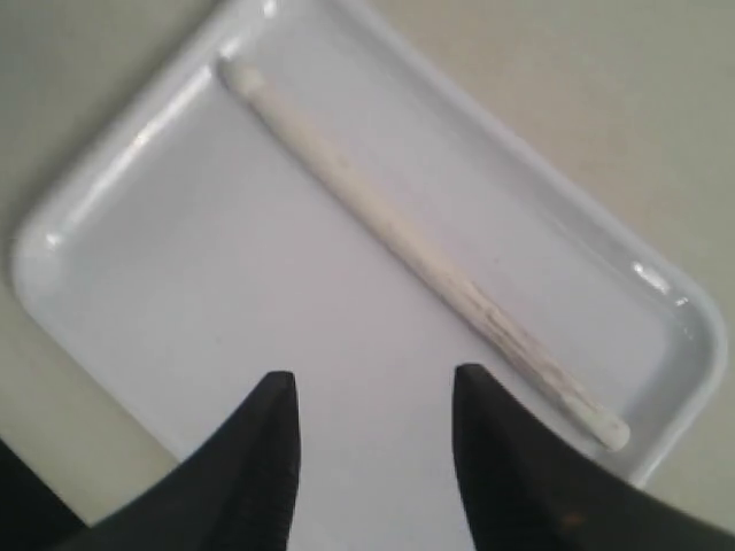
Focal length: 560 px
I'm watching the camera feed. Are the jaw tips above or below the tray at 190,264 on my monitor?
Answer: Below.
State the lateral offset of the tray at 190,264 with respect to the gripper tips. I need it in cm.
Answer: 7.9 cm left.
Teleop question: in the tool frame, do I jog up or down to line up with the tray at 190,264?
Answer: Down.
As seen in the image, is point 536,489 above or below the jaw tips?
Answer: Below.
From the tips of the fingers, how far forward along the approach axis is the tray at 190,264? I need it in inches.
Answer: About 5.3 in.
